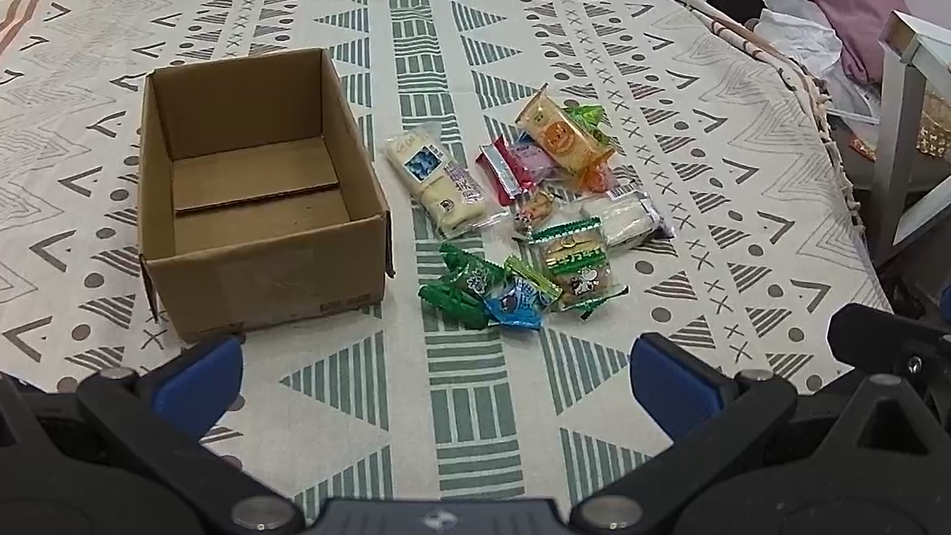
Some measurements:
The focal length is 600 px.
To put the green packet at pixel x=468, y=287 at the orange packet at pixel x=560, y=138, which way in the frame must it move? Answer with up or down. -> up
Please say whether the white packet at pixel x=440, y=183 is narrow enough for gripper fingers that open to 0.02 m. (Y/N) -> N
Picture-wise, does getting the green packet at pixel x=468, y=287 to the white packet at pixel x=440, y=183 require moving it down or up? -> up
